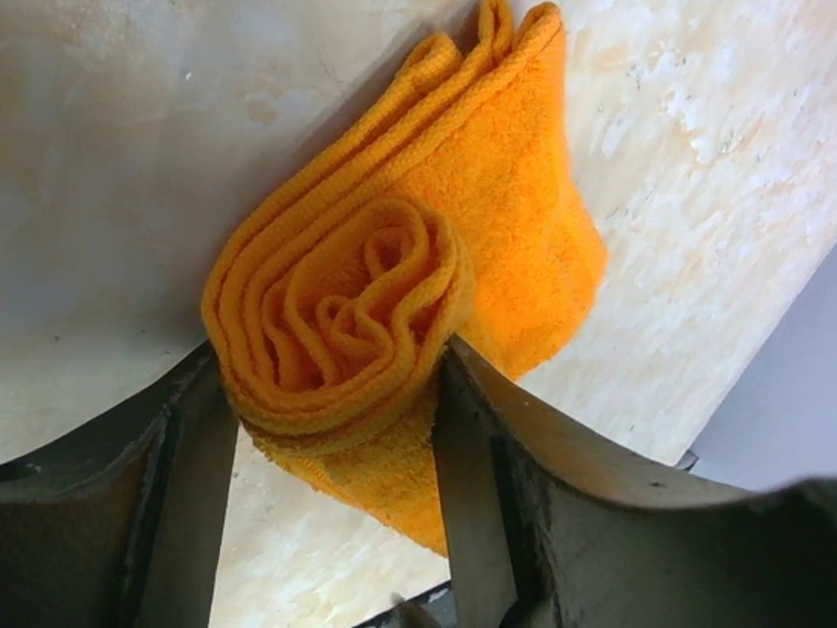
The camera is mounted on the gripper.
Q: What's the horizontal offset of the orange towel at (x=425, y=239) from the tool tip in this view?
A: 1.9 cm to the right, approximately.
Q: how far away is the orange towel from the camera in this shot
A: Its depth is about 13.3 cm.
